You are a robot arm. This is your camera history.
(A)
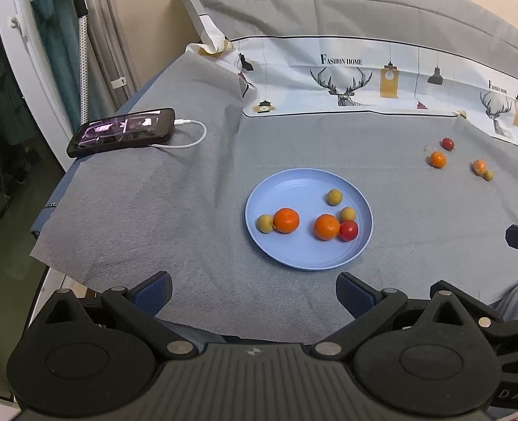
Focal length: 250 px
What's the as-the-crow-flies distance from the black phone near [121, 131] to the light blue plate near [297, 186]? 29.8cm
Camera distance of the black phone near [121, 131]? 30.1cm
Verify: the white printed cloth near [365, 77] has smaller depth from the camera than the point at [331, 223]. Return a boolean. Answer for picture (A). false
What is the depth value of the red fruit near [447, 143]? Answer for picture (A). 49.2cm
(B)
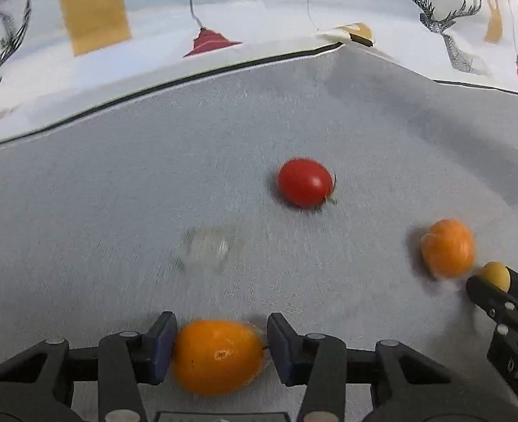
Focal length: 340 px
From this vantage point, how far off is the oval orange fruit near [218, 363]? 11.6cm
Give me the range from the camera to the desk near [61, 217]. 18.2cm
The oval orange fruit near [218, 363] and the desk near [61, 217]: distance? 13.5cm
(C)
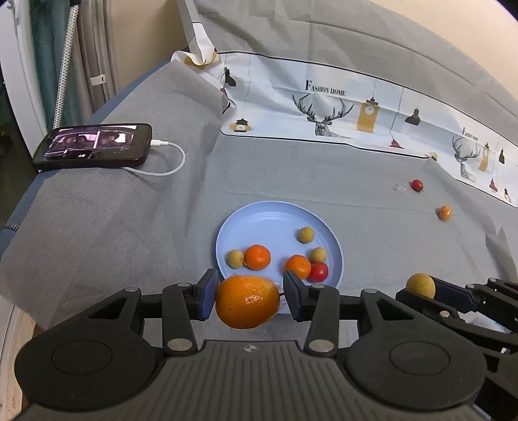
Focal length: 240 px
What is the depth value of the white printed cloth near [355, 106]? 62.8cm
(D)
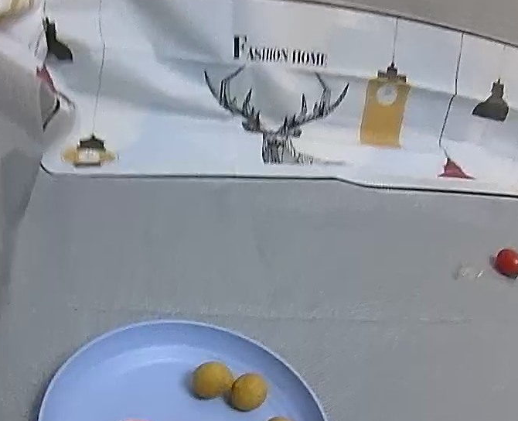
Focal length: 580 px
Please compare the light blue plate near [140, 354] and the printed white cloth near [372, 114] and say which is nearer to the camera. the light blue plate
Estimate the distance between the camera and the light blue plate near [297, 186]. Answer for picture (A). 43.6cm
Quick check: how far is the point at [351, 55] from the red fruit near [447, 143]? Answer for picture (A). 35.8cm
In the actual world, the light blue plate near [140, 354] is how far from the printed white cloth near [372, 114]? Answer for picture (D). 50.6cm
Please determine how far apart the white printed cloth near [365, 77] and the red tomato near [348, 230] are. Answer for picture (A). 53.6cm
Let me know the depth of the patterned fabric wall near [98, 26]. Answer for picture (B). 27.0cm
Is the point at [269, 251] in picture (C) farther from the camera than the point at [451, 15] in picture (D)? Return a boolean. false
